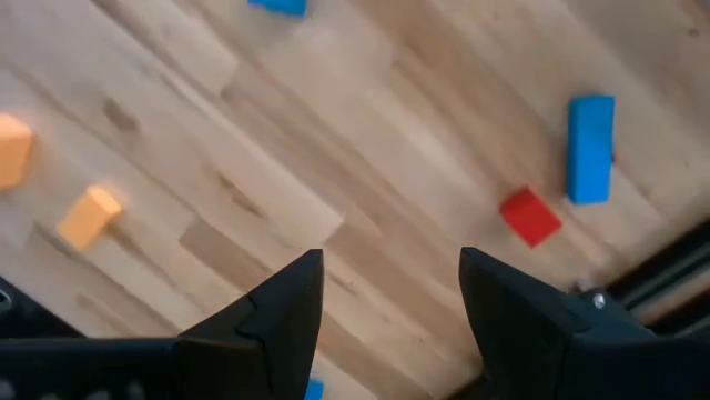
Q1. Can you tell me whether the blue bar @ column 591, row 149 or point column 381, row 307 is closer to the camera?
A1. the blue bar @ column 591, row 149

Q2. How far into the scene is the red cube @ column 528, row 217, counting from the camera, in mm?
A2. approx. 276 millimeters

Q3. Which sits in front relative to the camera, point column 127, row 150 or point column 565, row 69?
A3. point column 565, row 69

Q4. what depth is point column 510, row 49 at
Use mm.
A4. approx. 254 millimeters

Q5. What's the depth to point column 634, row 187, in mm?
A5. approx. 277 millimeters

Q6. Where along the depth axis is point column 155, row 20, counting from the camera, in mm?
A6. approx. 274 millimeters

Q7. what is distance of point column 462, row 236 to the camera
Use mm.
A7. approx. 308 millimeters

Q8. Report the point-to-point distance between the red cube @ column 528, row 217 and the blue bar @ column 591, row 149. Use mm.
A8. approx. 65 millimeters

